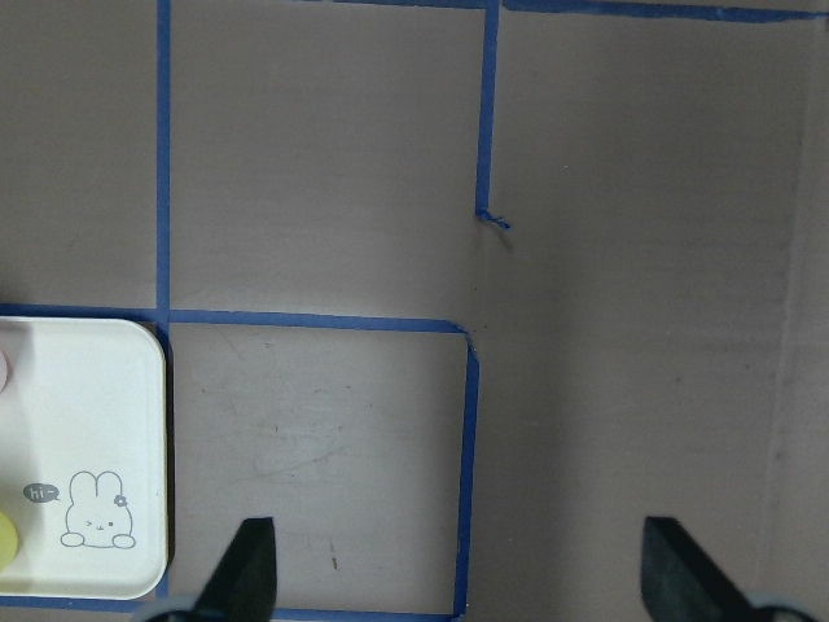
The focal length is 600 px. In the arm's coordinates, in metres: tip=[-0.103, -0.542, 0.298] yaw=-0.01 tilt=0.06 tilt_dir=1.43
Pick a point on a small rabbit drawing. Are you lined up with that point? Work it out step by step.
Small rabbit drawing: pixel (99, 518)
Spot straight below the gripper: (433, 367)
Offset right in the image ≈ -0.268 m
Offset up in the image ≈ -0.118 m
Image right, in the arm's axes = (cos(yaw), sin(yaw)) = (cos(-0.01), sin(-0.01)) = (1.000, -0.010)
Image up, in the arm's axes = (-sin(yaw), cos(yaw)) = (0.010, 1.000)
Move = offset right * image right + offset up * image up = -0.268 * (1.000, -0.010) + (-0.118) * (0.010, 1.000) = (-0.269, -0.115) m
New position = tip + move = (-0.103, -0.542) + (-0.269, -0.115) = (-0.372, -0.657) m
Length of the move = sqrt((-0.269)^2 + (-0.115)^2) = 0.293 m
Lined up (within 0.02 m)? 0.293 >= 0.02, so no
